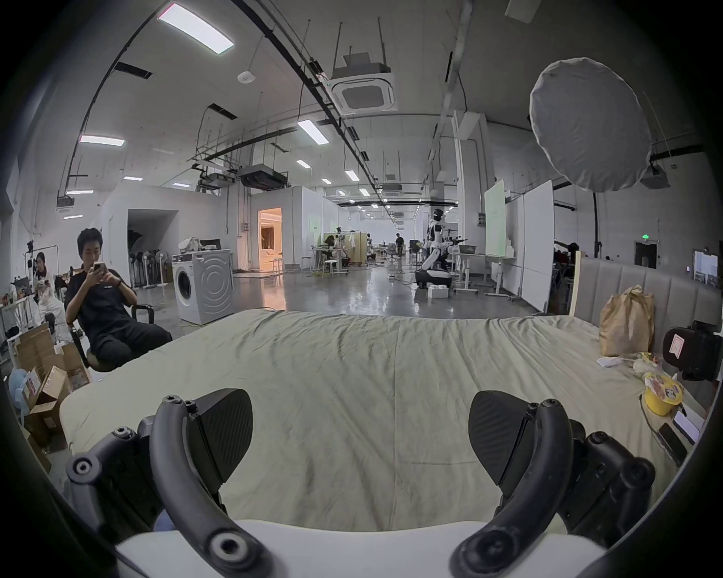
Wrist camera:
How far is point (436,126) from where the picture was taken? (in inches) 189.4 inches
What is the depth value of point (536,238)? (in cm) 233.2 centimetres
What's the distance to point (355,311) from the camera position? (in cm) 291.9 centimetres
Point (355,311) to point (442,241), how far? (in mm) 2180 millimetres
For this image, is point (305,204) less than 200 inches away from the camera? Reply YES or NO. NO
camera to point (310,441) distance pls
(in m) 0.322 metres
